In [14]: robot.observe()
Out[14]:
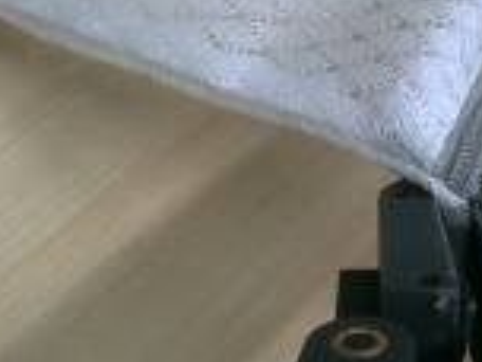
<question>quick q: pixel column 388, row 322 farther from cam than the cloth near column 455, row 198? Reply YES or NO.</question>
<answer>NO</answer>
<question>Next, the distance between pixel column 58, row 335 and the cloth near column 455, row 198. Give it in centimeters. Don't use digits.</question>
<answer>Eight centimetres</answer>
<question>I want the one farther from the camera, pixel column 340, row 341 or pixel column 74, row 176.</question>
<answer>Pixel column 74, row 176</answer>
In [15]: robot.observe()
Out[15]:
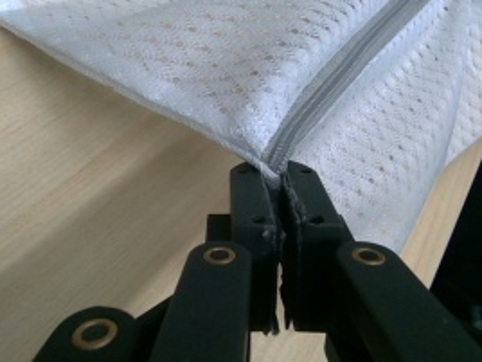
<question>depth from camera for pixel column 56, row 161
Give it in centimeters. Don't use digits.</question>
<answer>Thirteen centimetres</answer>
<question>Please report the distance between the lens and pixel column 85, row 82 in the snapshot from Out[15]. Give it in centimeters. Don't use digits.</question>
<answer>Fourteen centimetres</answer>
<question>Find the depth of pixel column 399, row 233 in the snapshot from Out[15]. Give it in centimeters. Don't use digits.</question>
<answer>Seventeen centimetres</answer>
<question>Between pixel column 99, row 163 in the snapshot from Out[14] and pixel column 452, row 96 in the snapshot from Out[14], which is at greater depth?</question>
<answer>Pixel column 99, row 163 in the snapshot from Out[14]</answer>
